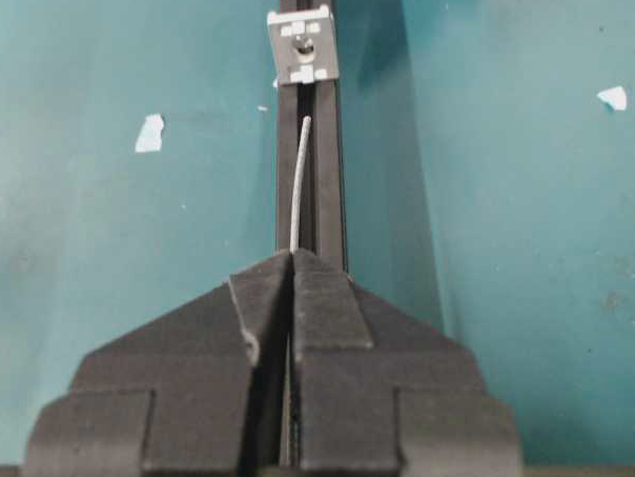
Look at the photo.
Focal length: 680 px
### The spot at pixel (537, 206) — depth?
0.236 meters

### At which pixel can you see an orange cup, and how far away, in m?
not visible

### Which one is closer up, the fitting or the spot at pixel (179, 346)?
the spot at pixel (179, 346)

### i need the depth for the spot at pixel (349, 382)
0.077 meters

